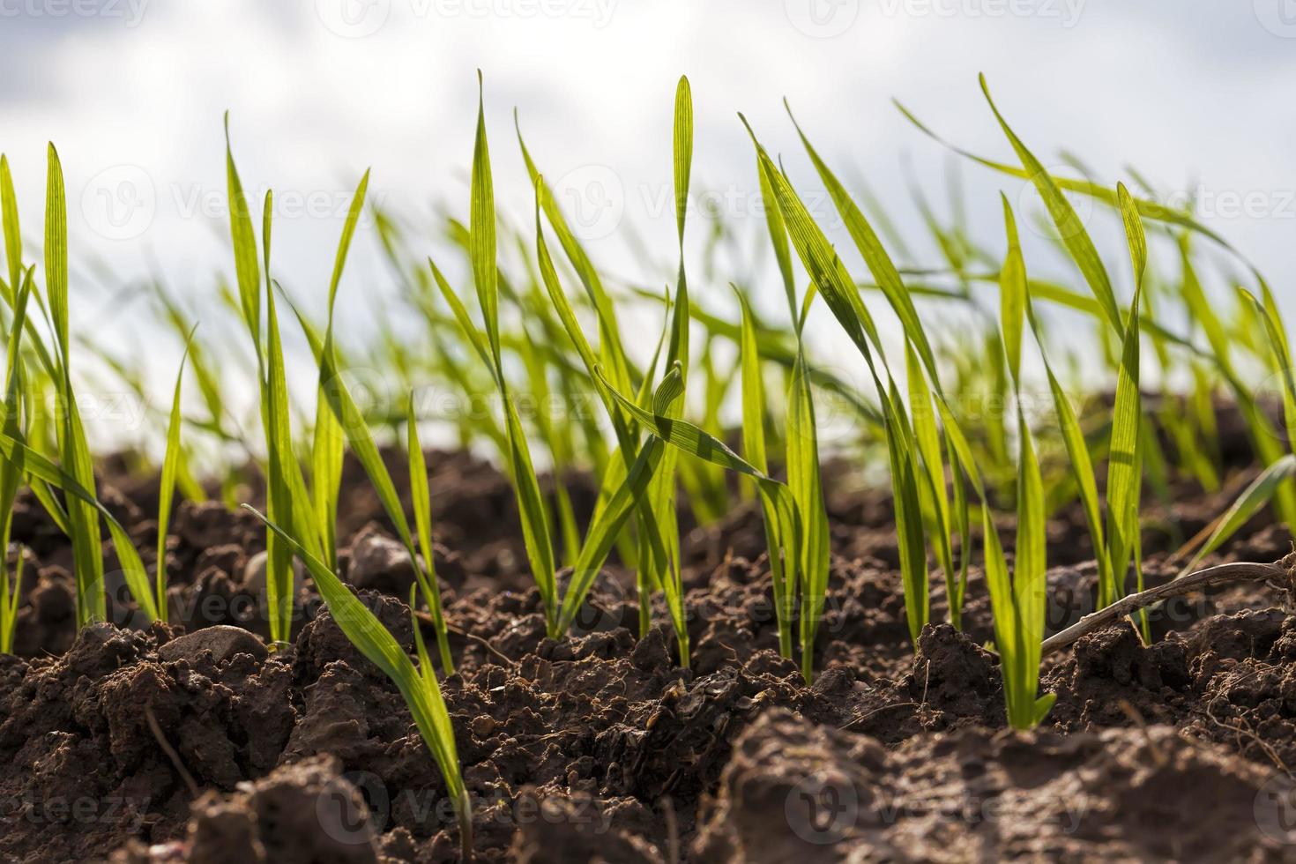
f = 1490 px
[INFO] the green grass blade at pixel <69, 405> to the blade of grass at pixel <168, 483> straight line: 3 cm
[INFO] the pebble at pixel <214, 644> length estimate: 2 cm
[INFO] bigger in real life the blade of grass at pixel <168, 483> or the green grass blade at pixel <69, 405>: the green grass blade
